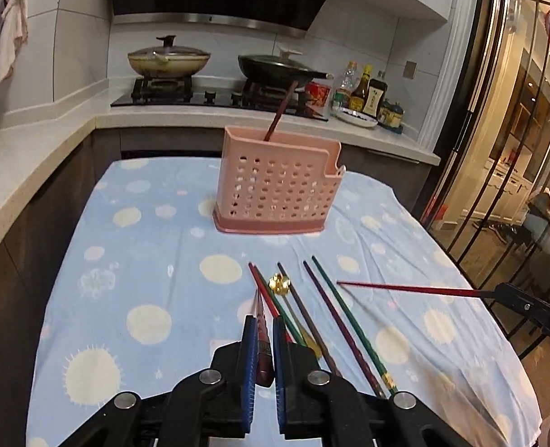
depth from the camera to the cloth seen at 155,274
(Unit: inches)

12.2 in

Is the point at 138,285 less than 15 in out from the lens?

yes

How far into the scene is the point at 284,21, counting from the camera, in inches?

40.0 in

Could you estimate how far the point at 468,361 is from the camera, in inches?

11.3 in

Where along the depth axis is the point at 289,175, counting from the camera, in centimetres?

37.6 cm

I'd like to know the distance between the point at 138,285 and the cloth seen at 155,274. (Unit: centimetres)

2.6 cm

